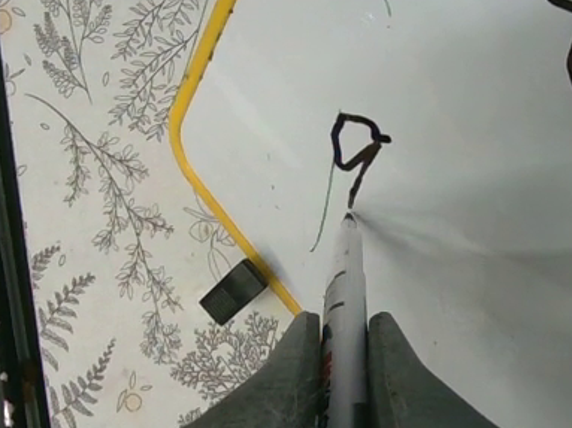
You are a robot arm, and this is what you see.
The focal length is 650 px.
Taking 10 centimetres as the threshold, is the marker seen at (347, 278) beyond it from the camera?
yes
Is it the case that the surface at (374, 161) lies farther from the camera than the surface at (209, 163)?
no
Say the depth of the surface at (99, 264). Give it in cm. Roughly is fine.
28 centimetres
Of the surface at (133, 343) and the surface at (414, 236), which lies nearer to the camera?
the surface at (414, 236)
So how far is the surface at (414, 236) from the marker seen at (347, 278)? Give it in cm. Roughly is fine.
4 centimetres
I want to know how far the surface at (414, 203) is from the camera. Give it in cm. Roughly is fine.
18 centimetres
Let me know the depth of the surface at (527, 333). Give it in cm. Roughly is fine.
17 centimetres
Tell me how far it is between the surface at (414, 203) and the surface at (133, 343). Give it in cm. Roughly is fine.
15 centimetres
